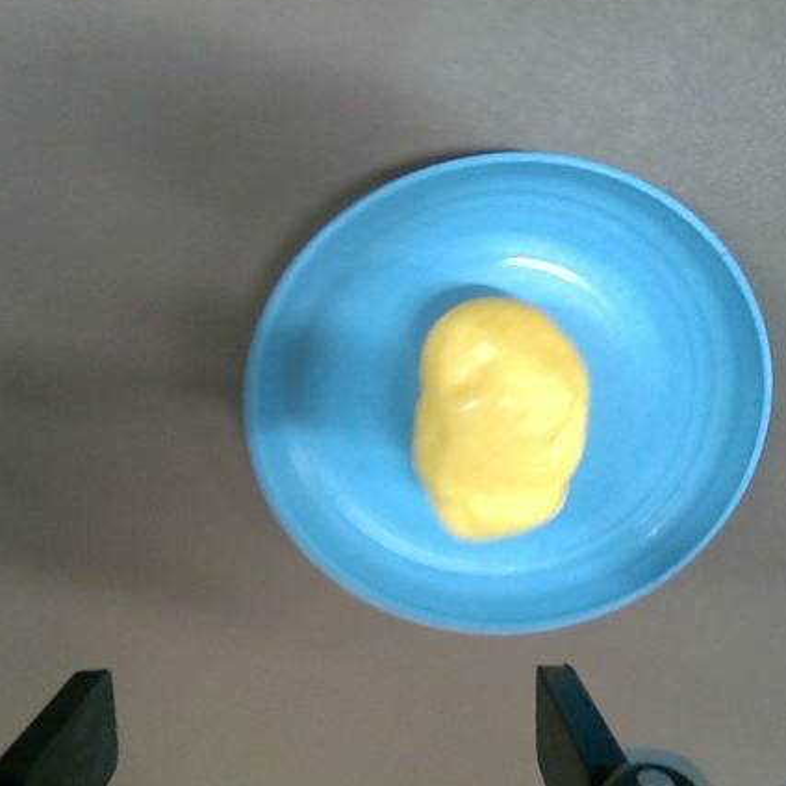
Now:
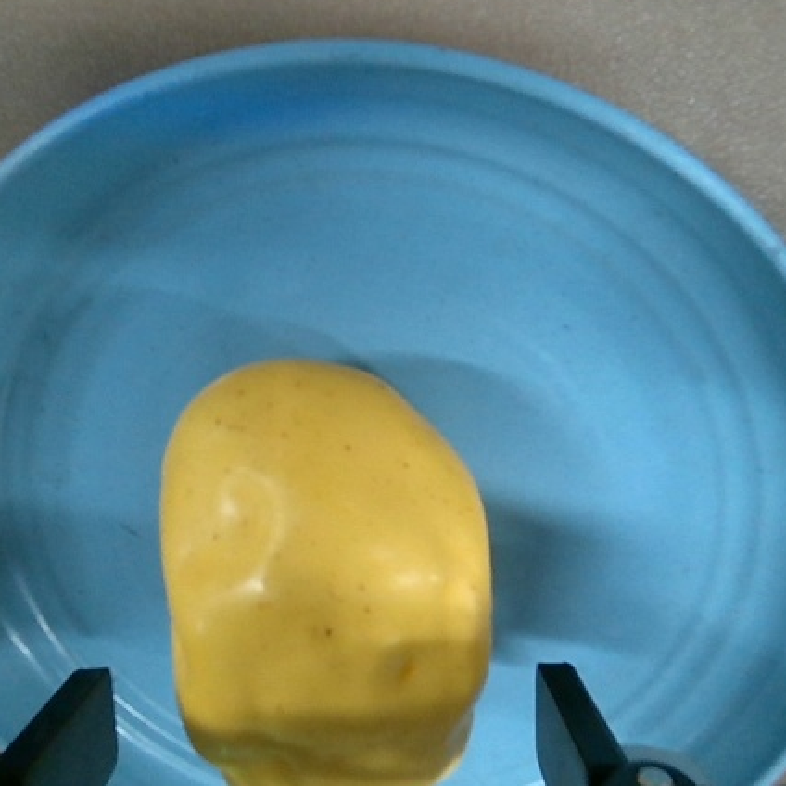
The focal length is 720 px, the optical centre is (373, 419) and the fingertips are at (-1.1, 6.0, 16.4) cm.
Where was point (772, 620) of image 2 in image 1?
[720, 444]
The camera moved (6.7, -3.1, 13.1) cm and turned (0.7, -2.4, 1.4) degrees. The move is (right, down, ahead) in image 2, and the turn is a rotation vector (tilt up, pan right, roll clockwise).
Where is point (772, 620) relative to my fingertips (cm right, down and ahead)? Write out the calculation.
Match in image 1: (720, 444)
Lens distortion: small
Without the rotation = (720, 444) rotated by (-0.7, 2.4, -1.4) degrees = (759, 444)
Disparity in y = 444 − 620 = -176 px
Pixels from centre = 444 − 419 = 25 px
Depth = (focal length × move down − pixels from centre × move ahead) / disparity = (720 × (-3.1) − 25 × 13.1) / (-176) = (-2232 − 327.5) / (-176) = -2559.5 / (-176) = 14.5 cm
Right of the camera = (x − centre x) × depth / focal length = (772 − 373) × 14.5 / 720 = 8.0 cm
Down from the camera = (y − centre y) × depth / focal length = (620 − 419) × 14.5 / 720 = 4.0 cm
From the fingertips = (right, down, depth) − fingertips = (8.0, 4.0, 14.5) − (-1.1, 6.0, 16.4) = (9.1, -2.0, -1.9) cm
Between the fingers? no
